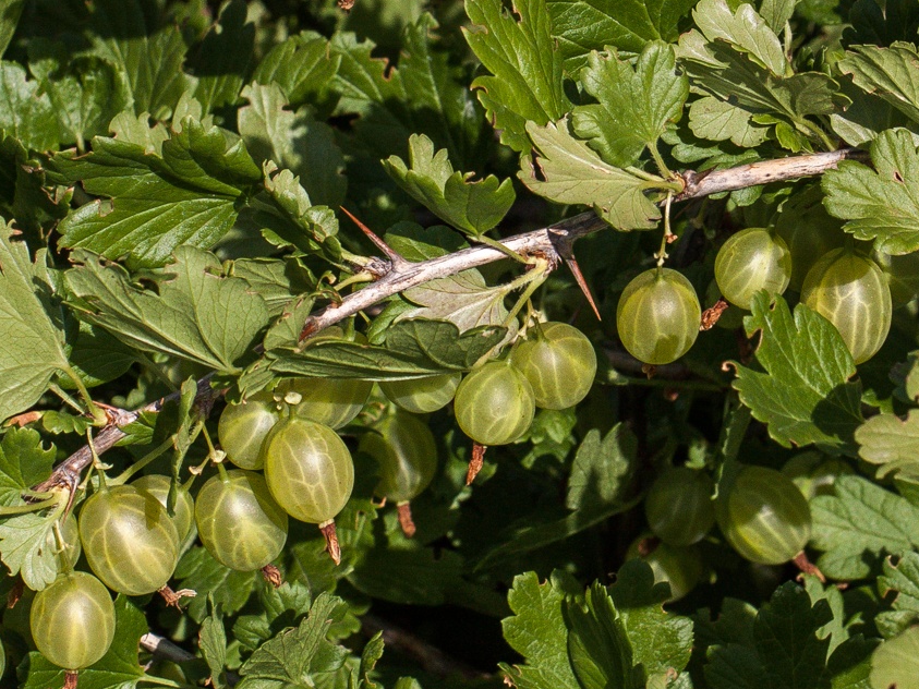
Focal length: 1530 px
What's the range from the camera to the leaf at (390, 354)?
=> 23.3 cm
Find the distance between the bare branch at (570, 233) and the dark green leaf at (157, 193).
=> 7.2 cm
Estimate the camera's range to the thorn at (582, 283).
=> 25.4 cm
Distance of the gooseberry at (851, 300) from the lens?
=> 25.3 cm
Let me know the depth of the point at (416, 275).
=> 25.5 cm
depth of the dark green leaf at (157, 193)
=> 26.5 cm
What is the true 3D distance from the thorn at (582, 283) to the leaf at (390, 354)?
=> 4.1 cm
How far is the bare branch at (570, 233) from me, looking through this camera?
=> 26.1 cm
